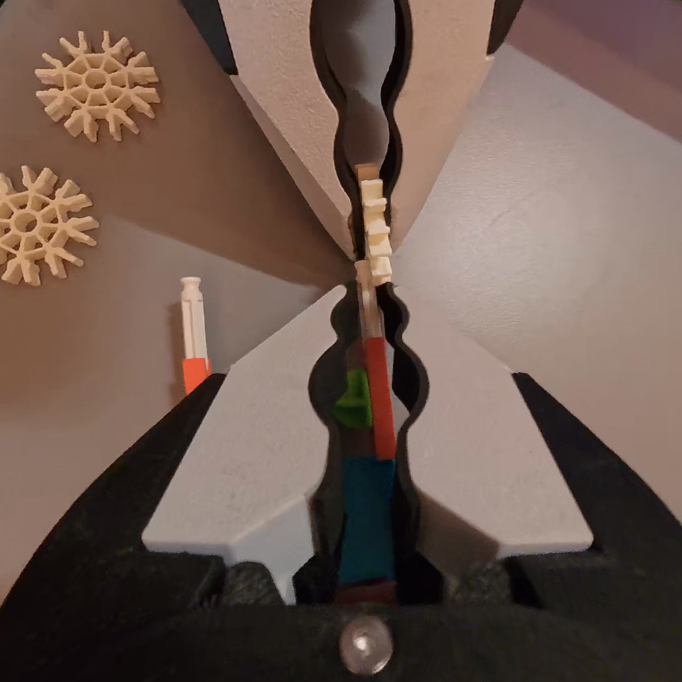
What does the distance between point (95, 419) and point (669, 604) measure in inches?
5.93

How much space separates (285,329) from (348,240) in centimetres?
4.8

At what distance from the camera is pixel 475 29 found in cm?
10.0

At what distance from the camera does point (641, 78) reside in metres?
0.18

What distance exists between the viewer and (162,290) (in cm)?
15.5

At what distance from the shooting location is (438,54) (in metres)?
0.10

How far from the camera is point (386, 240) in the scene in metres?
0.13

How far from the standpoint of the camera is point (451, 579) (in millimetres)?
75

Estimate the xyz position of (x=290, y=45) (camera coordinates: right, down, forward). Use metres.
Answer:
(-0.011, -0.067, 0.103)

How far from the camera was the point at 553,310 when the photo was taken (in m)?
0.16

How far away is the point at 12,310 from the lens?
151mm

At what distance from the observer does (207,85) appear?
0.542ft

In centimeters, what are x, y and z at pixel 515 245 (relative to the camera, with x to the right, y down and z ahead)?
(6.6, -3.6, 16.6)

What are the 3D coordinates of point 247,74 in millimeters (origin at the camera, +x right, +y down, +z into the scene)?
(-21, -63, 107)

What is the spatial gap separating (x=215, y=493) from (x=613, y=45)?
22.6 cm
